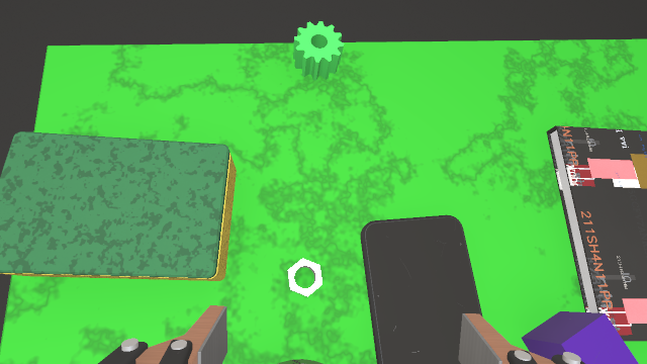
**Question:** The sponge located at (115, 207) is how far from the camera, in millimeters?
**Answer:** 181 mm.

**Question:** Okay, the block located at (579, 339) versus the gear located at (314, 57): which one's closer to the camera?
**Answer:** The block.

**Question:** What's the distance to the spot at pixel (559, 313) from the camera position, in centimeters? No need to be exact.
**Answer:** 23 cm.

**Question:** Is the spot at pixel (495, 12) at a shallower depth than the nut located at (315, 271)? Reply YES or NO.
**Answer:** NO.

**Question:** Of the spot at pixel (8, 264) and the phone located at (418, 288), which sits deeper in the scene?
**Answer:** The phone located at (418, 288).

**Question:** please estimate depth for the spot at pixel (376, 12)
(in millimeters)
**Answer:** 1293 mm.

